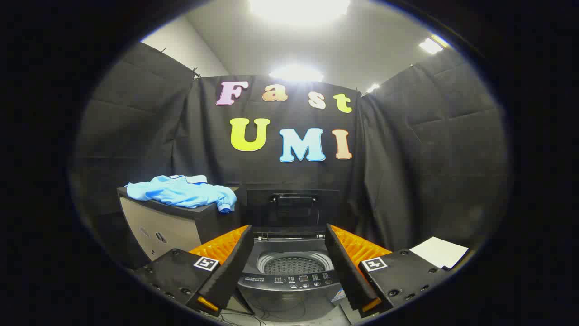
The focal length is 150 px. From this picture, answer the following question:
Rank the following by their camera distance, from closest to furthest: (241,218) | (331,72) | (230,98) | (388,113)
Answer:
(241,218), (388,113), (230,98), (331,72)

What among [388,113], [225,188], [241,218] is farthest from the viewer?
[388,113]

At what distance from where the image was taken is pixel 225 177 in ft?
3.443

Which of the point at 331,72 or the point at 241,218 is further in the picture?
the point at 331,72

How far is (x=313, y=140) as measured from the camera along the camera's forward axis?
3.719 feet

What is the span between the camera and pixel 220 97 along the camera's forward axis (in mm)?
1070

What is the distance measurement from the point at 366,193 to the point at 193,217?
1.111 meters

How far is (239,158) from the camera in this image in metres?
1.084

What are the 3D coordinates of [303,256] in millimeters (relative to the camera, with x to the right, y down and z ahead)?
(39, 406, 508)

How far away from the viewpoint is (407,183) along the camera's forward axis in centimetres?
78.1

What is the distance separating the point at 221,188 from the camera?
400 mm

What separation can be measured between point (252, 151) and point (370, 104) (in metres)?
1.170

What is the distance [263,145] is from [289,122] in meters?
0.294

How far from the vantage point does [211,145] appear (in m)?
1.030

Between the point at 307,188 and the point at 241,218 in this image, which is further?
the point at 307,188

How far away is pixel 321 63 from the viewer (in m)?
1.904

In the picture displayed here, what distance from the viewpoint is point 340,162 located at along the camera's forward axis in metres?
1.153

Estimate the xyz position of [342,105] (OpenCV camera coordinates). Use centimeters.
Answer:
(46.1, -69.2, 122.0)

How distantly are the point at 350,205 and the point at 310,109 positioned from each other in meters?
0.993

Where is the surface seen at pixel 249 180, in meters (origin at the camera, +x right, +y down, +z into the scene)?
(-0.331, 0.095, 1.075)

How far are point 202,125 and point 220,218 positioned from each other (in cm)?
105.4

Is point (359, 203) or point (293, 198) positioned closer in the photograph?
point (293, 198)

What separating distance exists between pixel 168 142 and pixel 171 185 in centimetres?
89.7
